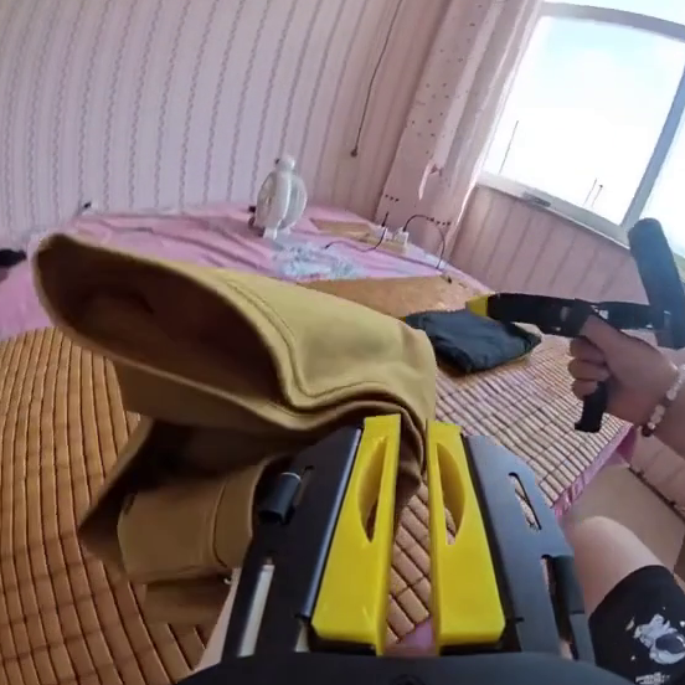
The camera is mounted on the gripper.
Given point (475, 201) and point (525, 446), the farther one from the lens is point (475, 201).
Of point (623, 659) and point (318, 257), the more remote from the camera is point (318, 257).
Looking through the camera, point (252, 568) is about 0.07m away.
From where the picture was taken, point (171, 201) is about 1.73m away.
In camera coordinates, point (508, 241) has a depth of 1.71m.
